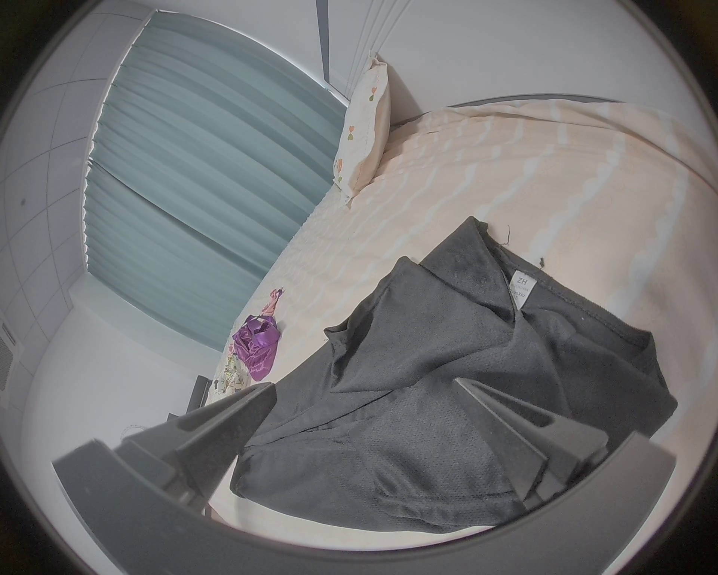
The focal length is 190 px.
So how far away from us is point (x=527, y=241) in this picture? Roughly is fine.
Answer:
13 centimetres.
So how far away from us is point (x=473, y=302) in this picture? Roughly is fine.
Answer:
12 centimetres.
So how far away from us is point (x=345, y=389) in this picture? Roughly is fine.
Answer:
19 centimetres.
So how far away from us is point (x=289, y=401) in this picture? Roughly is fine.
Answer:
26 centimetres.
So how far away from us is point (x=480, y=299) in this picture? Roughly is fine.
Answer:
13 centimetres.
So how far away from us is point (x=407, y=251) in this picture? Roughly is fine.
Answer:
24 centimetres.
